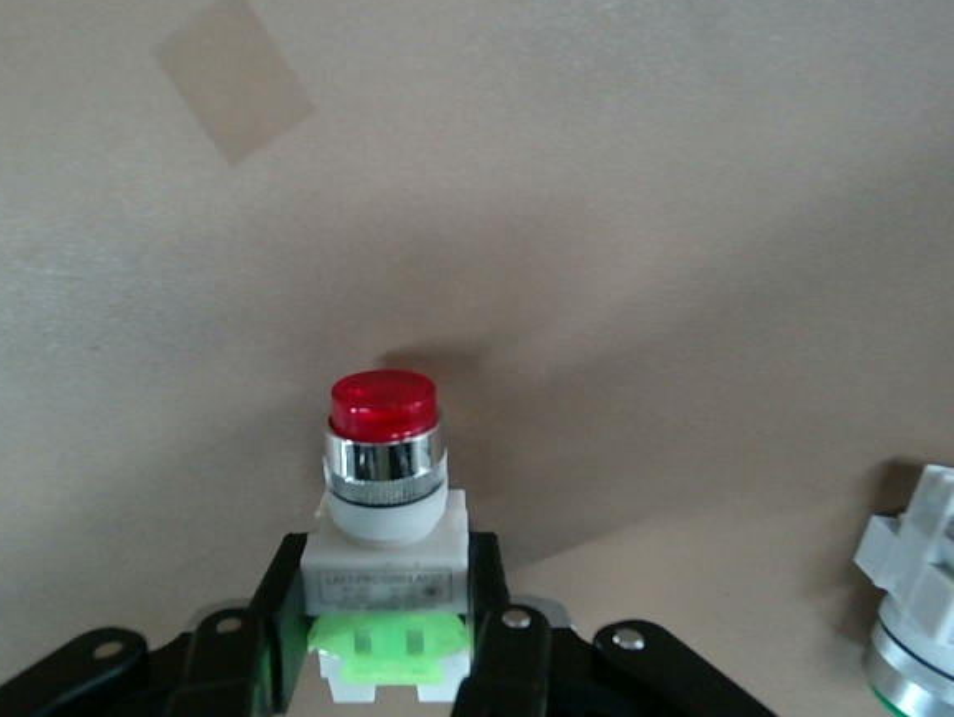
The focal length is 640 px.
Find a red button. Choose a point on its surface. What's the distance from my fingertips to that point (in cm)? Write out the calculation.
Where the fingertips would meet: pixel (390, 569), depth ≈ 16.4 cm
Red button: pixel (377, 403), depth ≈ 13.3 cm
Forward = object depth − fingertip depth = 13.3 − 16.4 = -3.1 cm
Right of the fingertips ≈ -0.1 cm
Down from the fingertips ≈ -4.6 cm
Total distance = √(forward² + right² + down²) = √((-3.1)² + (-0.1)² + (-4.6)²) = 5.5 cm
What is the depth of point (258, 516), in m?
0.17
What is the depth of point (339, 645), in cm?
14.2
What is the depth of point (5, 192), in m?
0.15
